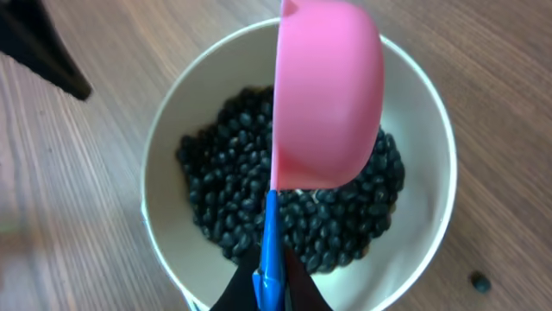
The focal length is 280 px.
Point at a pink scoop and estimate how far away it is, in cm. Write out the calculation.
Location: (329, 85)
Edge pixels: (274, 93), (382, 98)
Span in pixels = √((382 − 274)² + (98 − 93)²) = 108 px
Physical span ≈ 3.9 cm
Distance = focal length × physical span ÷ span in pixels = 280 × 3.9 ÷ 108 = 10.1 cm
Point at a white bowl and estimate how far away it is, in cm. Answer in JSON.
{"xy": [191, 109], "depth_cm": 19.9}
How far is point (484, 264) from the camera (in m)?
0.19
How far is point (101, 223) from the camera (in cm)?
30.5
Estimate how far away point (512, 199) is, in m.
0.19
